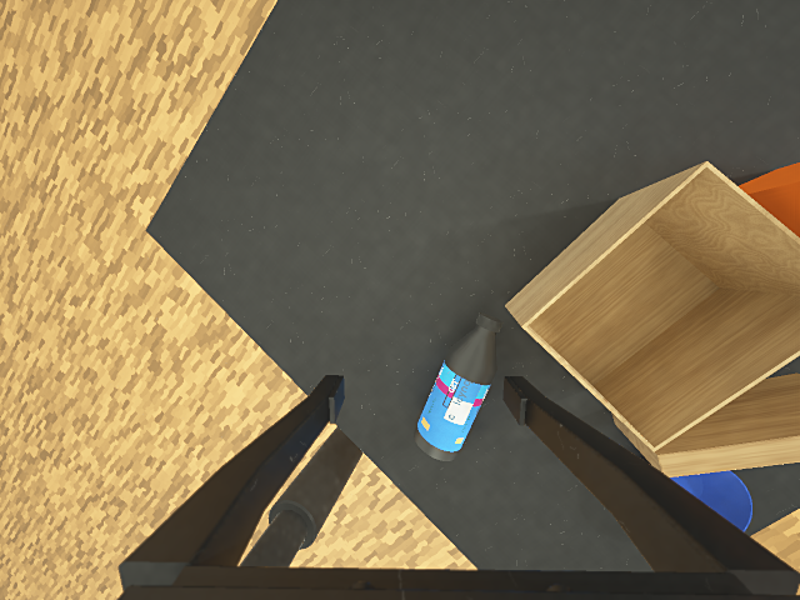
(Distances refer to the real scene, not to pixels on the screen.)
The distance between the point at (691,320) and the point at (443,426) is 12 inches.
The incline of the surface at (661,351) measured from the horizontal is 90 deg.
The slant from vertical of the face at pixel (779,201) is 0 deg.
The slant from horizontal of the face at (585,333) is 0 deg.
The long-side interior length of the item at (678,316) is 7 inches.
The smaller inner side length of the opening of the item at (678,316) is 6 inches.
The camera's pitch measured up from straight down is 15 deg.
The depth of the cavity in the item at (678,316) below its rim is 5 inches.
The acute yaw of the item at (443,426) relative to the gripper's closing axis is 69 deg.
